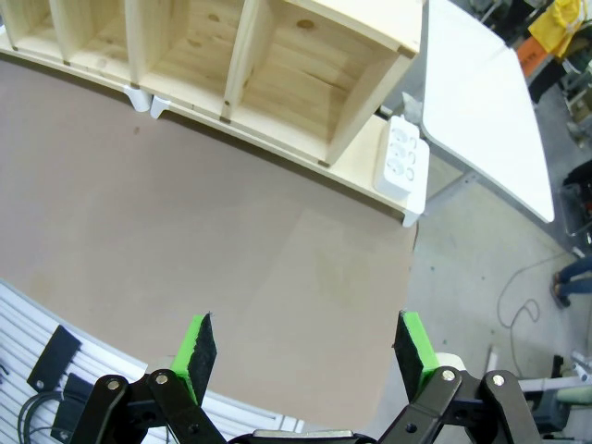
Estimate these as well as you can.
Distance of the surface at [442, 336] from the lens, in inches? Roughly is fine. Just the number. 65
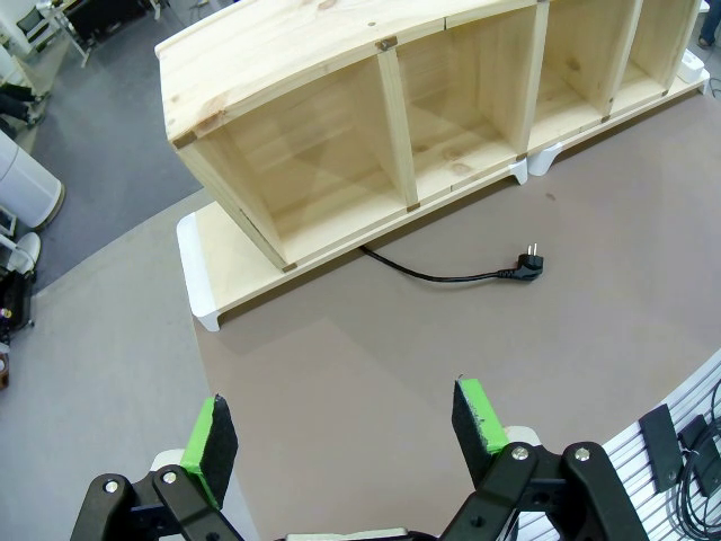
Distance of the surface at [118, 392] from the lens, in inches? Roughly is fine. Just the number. 49
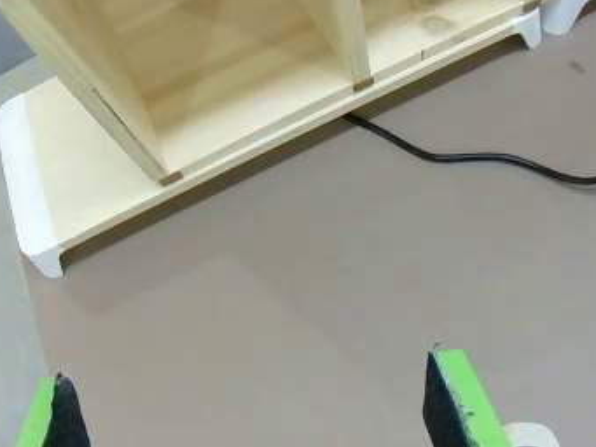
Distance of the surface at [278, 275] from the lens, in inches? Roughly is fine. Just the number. 23
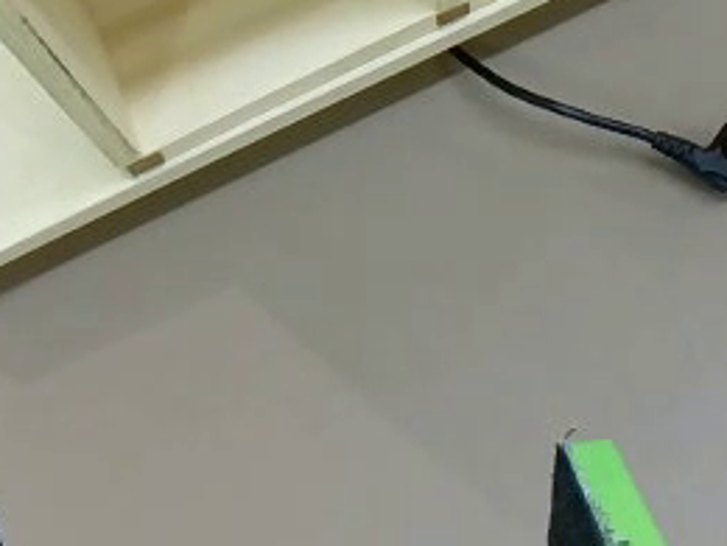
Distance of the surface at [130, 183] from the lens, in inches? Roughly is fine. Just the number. 22
